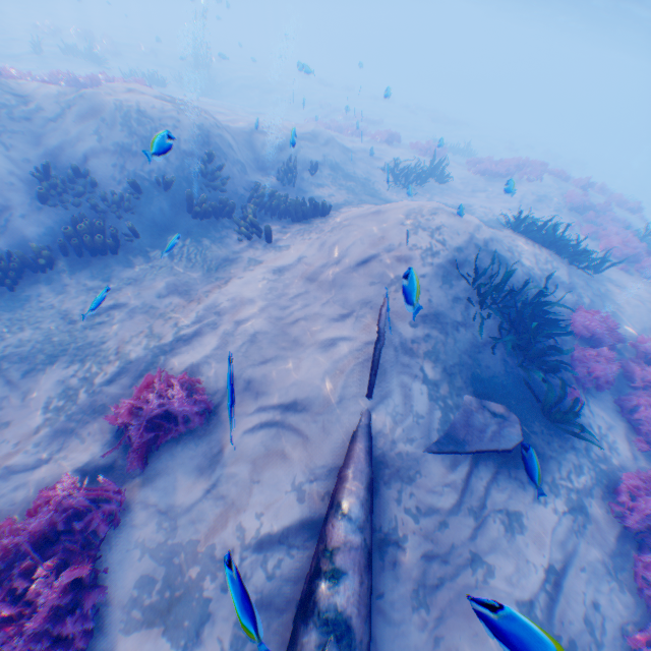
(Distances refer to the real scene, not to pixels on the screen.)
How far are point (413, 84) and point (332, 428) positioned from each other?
85051 millimetres

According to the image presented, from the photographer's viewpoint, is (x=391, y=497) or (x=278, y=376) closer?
(x=391, y=497)

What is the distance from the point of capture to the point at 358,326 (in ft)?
21.3

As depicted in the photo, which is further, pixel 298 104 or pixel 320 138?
pixel 298 104

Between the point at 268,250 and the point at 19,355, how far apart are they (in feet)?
18.4

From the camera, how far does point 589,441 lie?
5.72 meters

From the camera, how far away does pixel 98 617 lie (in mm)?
3986

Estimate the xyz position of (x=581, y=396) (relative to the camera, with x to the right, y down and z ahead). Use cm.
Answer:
(555, 153, 706)

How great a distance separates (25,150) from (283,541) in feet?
34.8

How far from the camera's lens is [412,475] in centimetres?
520

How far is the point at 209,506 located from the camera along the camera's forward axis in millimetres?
4801

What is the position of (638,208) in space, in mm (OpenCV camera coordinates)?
(18408, -6914, 19156)

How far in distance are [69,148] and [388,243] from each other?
8.60 metres

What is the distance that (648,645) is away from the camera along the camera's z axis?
4.82 meters

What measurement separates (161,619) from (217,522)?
1.15 meters

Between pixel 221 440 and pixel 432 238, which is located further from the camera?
pixel 432 238

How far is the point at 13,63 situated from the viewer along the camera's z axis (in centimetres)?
2084

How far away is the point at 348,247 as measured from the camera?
7824mm

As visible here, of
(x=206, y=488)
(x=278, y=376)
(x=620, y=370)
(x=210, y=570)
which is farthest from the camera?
(x=620, y=370)

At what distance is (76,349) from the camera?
6254 millimetres

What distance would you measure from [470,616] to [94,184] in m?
11.7

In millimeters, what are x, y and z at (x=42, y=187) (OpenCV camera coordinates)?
(-6996, -3404, 8039)

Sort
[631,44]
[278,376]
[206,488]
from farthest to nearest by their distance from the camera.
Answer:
[631,44]
[278,376]
[206,488]
